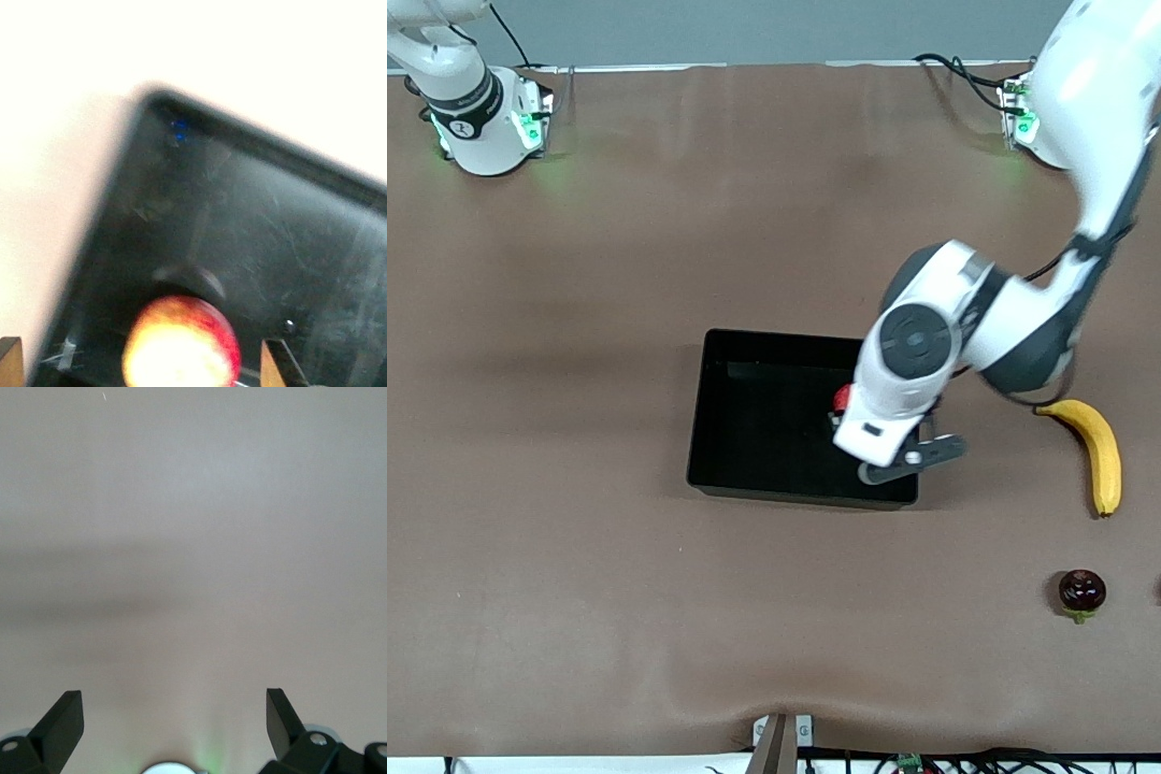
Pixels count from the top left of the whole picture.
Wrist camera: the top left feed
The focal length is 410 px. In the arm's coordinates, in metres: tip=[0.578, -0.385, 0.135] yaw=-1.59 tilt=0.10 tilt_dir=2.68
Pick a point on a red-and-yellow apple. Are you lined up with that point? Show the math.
Red-and-yellow apple: at (180, 358)
Going straight down, the gripper lands at: (161, 258)
Error right in the image: about 0.014 m
Error up in the image: about -0.042 m
Image right, in the arm's axes = (cos(yaw), sin(yaw)) = (cos(-1.59), sin(-1.59)) = (-0.019, -1.000)
Image up, in the arm's axes = (-sin(yaw), cos(yaw)) = (1.000, -0.019)
Move = error right * image right + error up * image up = 0.014 * (-0.019, -1.000) + (-0.042) * (1.000, -0.019) = (-0.042, -0.013) m
New position = tip + move = (0.578, -0.385) + (-0.042, -0.013) = (0.536, -0.398) m
Length of the move = sqrt((-0.042)^2 + (-0.013)^2) = 0.044 m
Lined up (within 0.02 m)? 0.044 >= 0.02, so no
